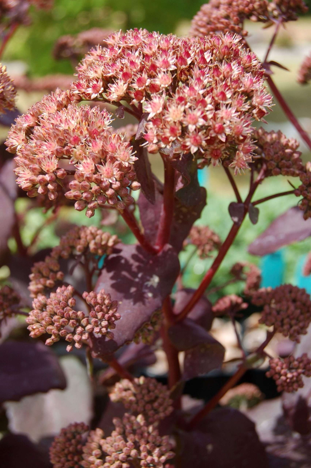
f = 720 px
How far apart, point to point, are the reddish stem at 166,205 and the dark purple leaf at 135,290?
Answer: 4.1 centimetres.
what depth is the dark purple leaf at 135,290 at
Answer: 32.1 centimetres.
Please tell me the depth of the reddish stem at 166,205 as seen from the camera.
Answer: 32.1 centimetres.
